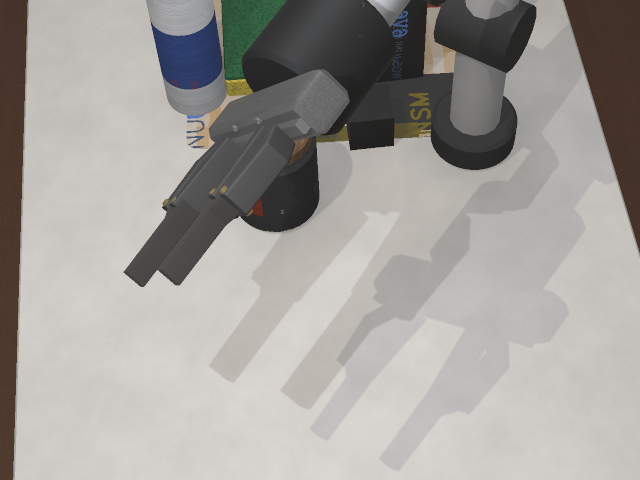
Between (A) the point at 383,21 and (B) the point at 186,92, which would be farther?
(B) the point at 186,92

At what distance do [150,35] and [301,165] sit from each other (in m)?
0.304

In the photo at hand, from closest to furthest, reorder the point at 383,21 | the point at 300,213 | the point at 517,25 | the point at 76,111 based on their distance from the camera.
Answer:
the point at 383,21, the point at 517,25, the point at 300,213, the point at 76,111

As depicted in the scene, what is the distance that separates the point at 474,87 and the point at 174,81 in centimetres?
28.9

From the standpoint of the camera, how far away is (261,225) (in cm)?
111.1

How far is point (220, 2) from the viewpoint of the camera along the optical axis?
1.284m

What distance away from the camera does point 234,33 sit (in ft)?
3.994

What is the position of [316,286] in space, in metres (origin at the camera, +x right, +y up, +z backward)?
(-0.003, -0.042, -1.090)

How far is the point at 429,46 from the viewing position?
1.240 meters

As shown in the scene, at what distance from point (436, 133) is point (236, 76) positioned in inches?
8.07

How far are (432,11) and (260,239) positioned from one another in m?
0.327

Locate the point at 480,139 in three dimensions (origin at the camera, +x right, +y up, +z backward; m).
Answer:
(0.149, 0.093, -1.129)

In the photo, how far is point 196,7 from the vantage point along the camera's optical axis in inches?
42.75

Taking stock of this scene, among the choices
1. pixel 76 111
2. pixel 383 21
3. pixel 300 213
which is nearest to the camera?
pixel 383 21

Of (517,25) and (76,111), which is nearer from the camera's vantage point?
(517,25)

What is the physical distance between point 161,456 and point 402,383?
0.691 ft

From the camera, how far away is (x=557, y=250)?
1.102 metres

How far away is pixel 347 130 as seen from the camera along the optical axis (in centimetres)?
117.9

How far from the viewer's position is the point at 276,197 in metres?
1.070

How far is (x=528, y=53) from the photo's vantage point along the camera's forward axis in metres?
1.231

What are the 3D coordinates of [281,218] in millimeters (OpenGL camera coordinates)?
(-35, 19, -1099)

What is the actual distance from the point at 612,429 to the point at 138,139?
523 millimetres
